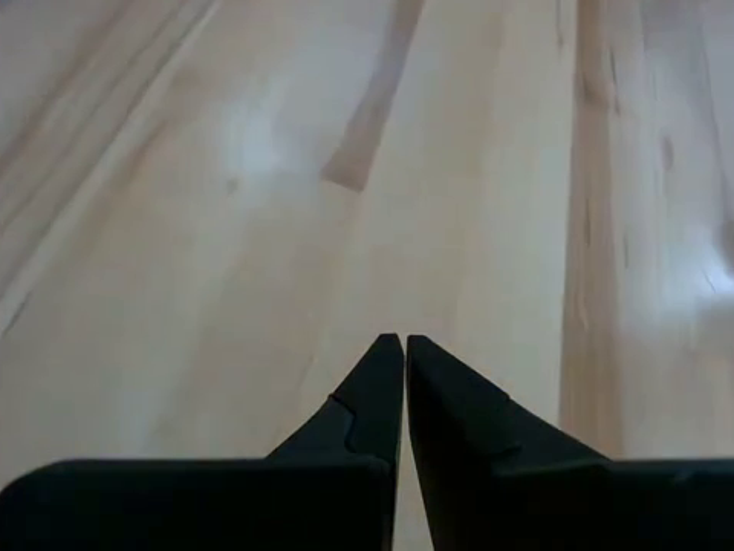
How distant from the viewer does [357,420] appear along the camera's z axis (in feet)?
0.221

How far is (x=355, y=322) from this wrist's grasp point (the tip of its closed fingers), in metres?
0.073

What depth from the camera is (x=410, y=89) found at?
0.240 metres

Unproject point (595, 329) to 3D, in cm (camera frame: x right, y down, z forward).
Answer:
(9.4, 2.2, 20.4)

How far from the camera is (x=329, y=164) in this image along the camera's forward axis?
20.9 centimetres

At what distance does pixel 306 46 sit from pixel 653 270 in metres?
0.193

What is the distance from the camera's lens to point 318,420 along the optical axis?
2.66 inches

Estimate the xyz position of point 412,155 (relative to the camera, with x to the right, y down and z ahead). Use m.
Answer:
(0.020, -0.054, 0.222)

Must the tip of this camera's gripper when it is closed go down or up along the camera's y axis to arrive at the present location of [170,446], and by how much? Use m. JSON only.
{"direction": "down", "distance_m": 0.034}

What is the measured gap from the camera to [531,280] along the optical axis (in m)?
0.207

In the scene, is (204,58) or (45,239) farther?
(204,58)

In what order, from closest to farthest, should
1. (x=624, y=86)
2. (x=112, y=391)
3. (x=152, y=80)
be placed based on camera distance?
(x=112, y=391) → (x=152, y=80) → (x=624, y=86)

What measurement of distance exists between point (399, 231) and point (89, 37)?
156 mm

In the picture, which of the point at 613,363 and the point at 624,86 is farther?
the point at 624,86

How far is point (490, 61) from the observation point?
264 mm

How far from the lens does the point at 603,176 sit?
246mm

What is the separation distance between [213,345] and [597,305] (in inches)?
6.11

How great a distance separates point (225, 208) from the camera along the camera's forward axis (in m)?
0.188

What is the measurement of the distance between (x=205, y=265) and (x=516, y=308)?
120 millimetres

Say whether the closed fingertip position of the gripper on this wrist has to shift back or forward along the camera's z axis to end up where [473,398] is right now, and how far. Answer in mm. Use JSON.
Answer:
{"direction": "back", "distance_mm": 35}

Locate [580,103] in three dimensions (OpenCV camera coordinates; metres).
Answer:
(0.116, -0.093, 0.267)

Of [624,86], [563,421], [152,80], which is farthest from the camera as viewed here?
[624,86]

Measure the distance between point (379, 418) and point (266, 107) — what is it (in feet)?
0.587

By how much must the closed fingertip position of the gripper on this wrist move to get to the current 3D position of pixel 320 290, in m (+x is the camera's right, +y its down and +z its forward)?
(-0.028, -0.012, 0.073)

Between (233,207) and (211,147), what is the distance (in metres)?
0.029

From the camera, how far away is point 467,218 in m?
0.213

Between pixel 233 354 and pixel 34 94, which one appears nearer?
pixel 233 354
